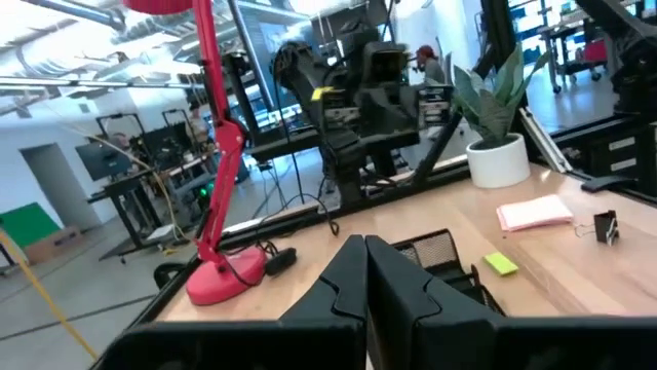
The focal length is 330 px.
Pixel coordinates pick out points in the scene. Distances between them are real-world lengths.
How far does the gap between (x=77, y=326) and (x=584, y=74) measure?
233.56 inches

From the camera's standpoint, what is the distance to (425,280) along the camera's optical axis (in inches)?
2.87

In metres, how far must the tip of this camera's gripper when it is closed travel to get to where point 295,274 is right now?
0.44

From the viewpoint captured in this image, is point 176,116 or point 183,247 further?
point 176,116

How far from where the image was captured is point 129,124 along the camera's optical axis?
4715 mm

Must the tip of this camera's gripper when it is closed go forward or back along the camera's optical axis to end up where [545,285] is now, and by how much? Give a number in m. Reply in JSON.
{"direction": "forward", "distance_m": 0.222}

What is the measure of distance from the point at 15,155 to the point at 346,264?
246.26 inches

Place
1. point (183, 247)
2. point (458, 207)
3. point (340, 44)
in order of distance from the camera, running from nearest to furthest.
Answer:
point (340, 44)
point (458, 207)
point (183, 247)

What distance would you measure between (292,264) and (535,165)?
48.1 centimetres

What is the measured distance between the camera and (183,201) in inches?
164.61

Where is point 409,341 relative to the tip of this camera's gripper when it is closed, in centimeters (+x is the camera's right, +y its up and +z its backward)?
(0.5, -1.1, 4.5)

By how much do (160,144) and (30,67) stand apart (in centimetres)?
173.6

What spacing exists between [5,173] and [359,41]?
19.492ft

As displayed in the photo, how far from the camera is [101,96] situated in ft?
15.45

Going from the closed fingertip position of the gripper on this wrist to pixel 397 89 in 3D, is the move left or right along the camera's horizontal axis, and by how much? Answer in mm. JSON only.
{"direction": "right", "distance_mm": 78}

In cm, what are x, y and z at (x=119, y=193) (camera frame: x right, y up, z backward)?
(-228.7, -5.6, -356.8)

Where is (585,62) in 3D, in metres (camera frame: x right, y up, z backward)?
(2.935, 1.456, -3.795)

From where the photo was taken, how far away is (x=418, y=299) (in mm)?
64

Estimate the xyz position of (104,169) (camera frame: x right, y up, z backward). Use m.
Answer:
(-2.484, 0.213, -3.608)

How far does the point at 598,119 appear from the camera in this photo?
2.227ft

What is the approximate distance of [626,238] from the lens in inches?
13.98

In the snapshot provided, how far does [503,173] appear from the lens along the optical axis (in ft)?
1.87

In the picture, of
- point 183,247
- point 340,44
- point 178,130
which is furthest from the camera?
point 178,130

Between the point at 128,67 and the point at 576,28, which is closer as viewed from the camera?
the point at 576,28

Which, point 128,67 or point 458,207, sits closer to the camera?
point 458,207

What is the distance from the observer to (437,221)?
54.0 cm

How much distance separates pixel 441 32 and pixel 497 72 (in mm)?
3361
